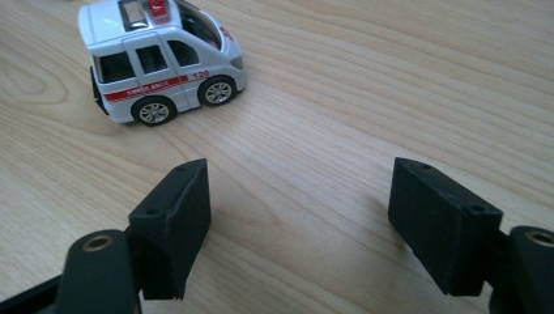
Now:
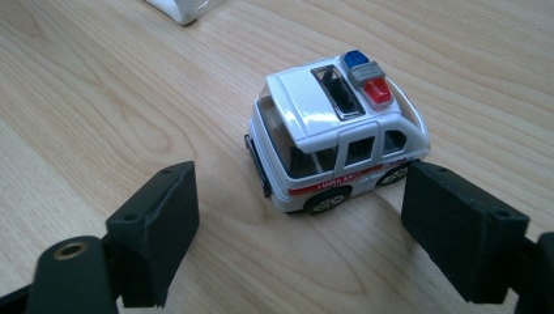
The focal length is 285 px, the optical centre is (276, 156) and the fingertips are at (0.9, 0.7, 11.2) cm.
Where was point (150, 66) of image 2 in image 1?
[34, 31]
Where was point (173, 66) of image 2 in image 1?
[54, 30]
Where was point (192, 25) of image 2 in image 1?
out of view
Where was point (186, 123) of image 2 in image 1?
[61, 71]
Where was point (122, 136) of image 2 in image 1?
[1, 86]
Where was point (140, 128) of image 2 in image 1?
[18, 78]
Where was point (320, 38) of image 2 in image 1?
out of view
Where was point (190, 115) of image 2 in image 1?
[65, 65]
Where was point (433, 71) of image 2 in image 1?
[280, 14]
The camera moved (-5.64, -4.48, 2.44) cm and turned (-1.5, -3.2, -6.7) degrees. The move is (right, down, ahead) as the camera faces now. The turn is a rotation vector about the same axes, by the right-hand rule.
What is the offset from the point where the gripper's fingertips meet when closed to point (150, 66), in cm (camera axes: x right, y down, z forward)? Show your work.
In image 1: (34, 31)
Lens distortion: small
Without the rotation = (34, 31) rotated by (1.5, 3.2, 6.7) degrees = (73, 2)
Disparity in x = 73 - 150 = -77 px
Pixels from centre = 73 - 276 = -203 px
Depth = (focal length * move right - pixels from centre * move ahead) / disparity = (285 * (-5.64) - (-203) * 2.44) / (-77) = (-1607.4 - (-495.32)) / (-77) = -1112.08 / (-77) = 14.4 cm
Right of the camera = (x - centre x) * depth / focal length = (150 - 276) * 14.4 / 285 = -6.4 cm
Down from the camera = (y - centre y) * depth / focal length = (66 - 156) * 14.4 / 285 = -4.5 cm
From the fingertips = (right, down, depth) - fingertips = (-6.4, -4.5, 14.4) - (0.9, 0.7, 11.2) = (-7.3, -5.2, 3.2) cm
Between the fingers? no
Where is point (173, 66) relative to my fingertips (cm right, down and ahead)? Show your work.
In image 1: (54, 30)
Lens distortion: small
Without the rotation = (54, 30) rotated by (1.5, 3.2, 6.7) degrees = (92, 3)
Disparity in x = 92 - 173 = -81 px
Pixels from centre = 92 - 276 = -184 px
Depth = (focal length * move right - pixels from centre * move ahead) / disparity = (285 * (-5.64) - (-184) * 2.44) / (-81) = (-1607.4 - (-448.96)) / (-81) = -1158.44 / (-81) = 14.3 cm
Right of the camera = (x - centre x) * depth / focal length = (173 - 276) * 14.3 / 285 = -5.2 cm
Down from the camera = (y - centre y) * depth / focal length = (66 - 156) * 14.3 / 285 = -4.5 cm
From the fingertips = (right, down, depth) - fingertips = (-5.2, -4.5, 14.3) - (0.9, 0.7, 11.2) = (-6.1, -5.2, 3.1) cm
Between the fingers? no
